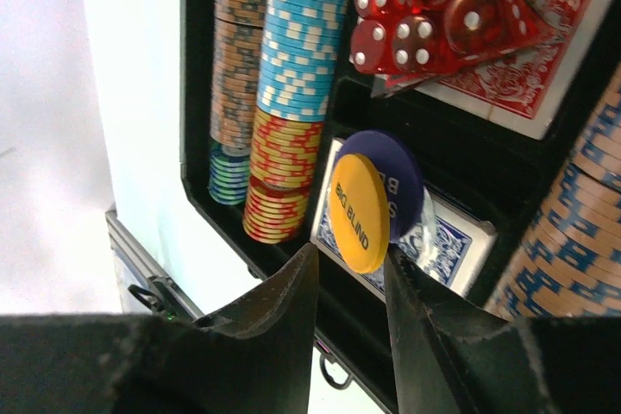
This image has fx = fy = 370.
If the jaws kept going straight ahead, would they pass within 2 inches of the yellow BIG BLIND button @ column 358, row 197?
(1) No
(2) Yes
2
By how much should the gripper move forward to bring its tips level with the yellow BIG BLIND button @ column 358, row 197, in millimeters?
12 millimeters
